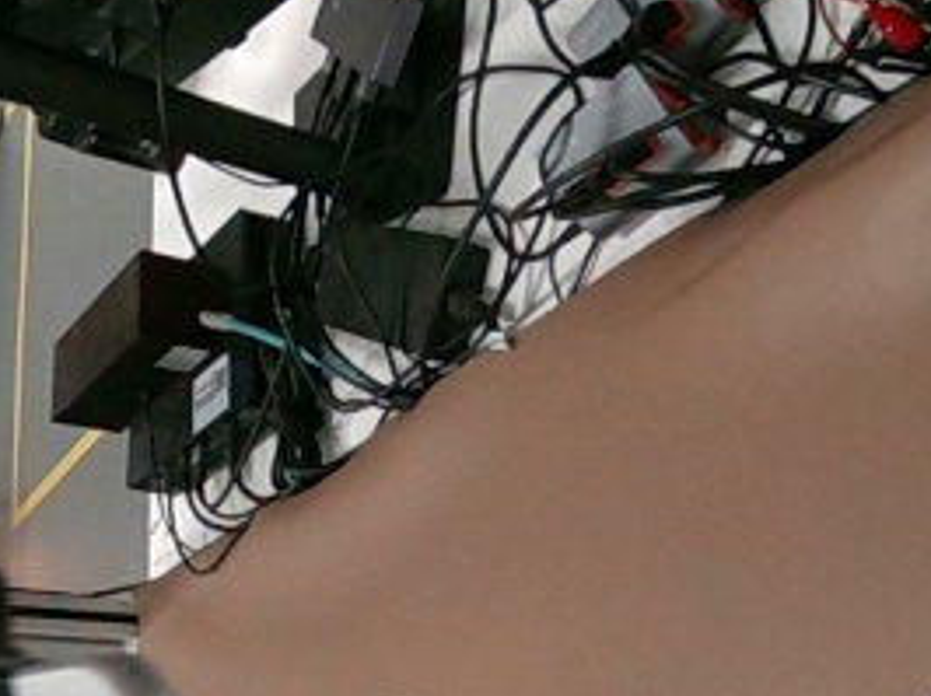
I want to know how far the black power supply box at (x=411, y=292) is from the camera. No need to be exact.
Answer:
approx. 0.94 m
